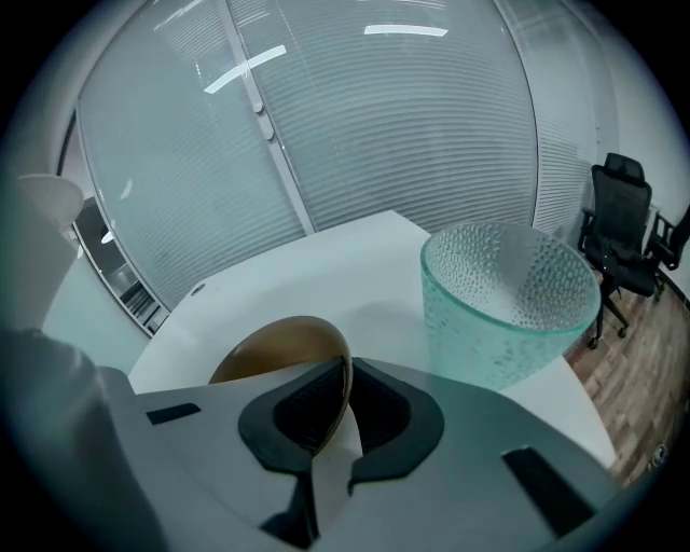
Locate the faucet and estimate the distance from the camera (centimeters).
The camera can't see the faucet from here.

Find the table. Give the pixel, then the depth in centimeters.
(x=323, y=270), 30.1 centimetres

